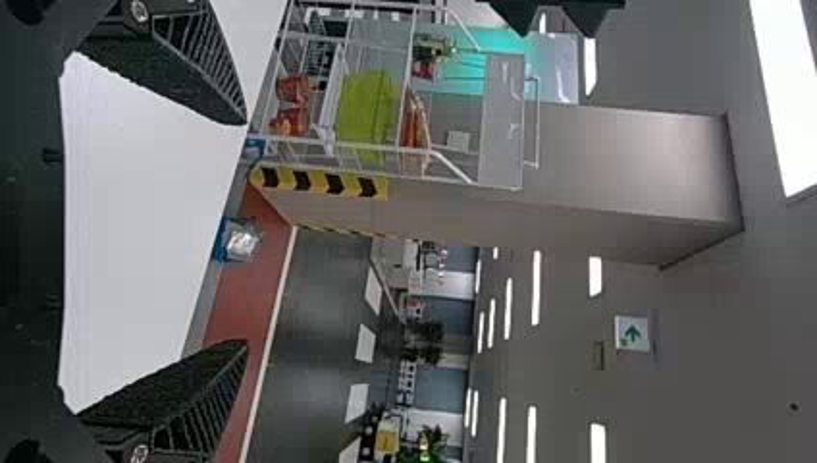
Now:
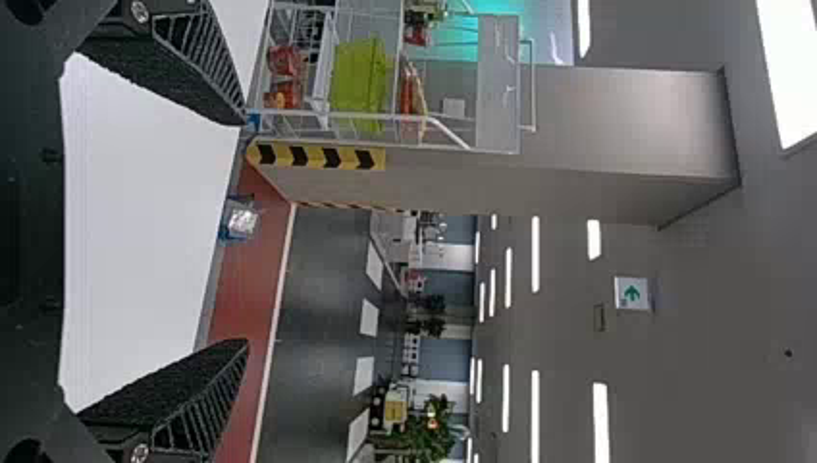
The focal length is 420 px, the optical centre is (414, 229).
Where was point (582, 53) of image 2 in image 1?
[588, 92]
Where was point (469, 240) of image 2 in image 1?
[470, 268]
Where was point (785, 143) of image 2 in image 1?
[788, 191]
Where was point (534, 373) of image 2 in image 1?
[531, 409]
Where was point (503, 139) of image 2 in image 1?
[506, 175]
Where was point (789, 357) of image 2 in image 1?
[794, 412]
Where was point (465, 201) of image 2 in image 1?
[468, 234]
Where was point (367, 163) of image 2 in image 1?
[369, 191]
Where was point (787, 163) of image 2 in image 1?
[790, 210]
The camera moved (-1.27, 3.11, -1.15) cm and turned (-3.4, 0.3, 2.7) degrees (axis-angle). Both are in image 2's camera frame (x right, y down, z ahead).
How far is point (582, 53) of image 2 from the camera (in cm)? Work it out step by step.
Match in image 1: (588, 92)
Lens distortion: small
With the camera's turn undone = (588, 92) rotated by (3.4, -0.3, -2.7) degrees = (582, 56)
Parallax in y = 56 - 53 = 3 px, too small to triangulate
Depth by eye ≈ 496.1 cm
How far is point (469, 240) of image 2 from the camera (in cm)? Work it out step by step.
Match in image 1: (470, 268)
Lens distortion: small
With the camera's turn undone = (470, 268) rotated by (3.4, -0.3, -2.7) degrees = (469, 240)
Parallax in x = 469 - 469 = 0 px, too small to triangulate
Depth by eye ≈ 1097.4 cm
